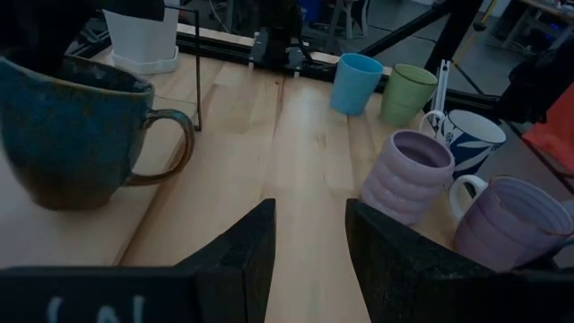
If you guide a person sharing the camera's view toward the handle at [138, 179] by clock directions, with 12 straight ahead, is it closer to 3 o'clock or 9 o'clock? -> 9 o'clock
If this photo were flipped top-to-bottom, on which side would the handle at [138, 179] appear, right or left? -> Left
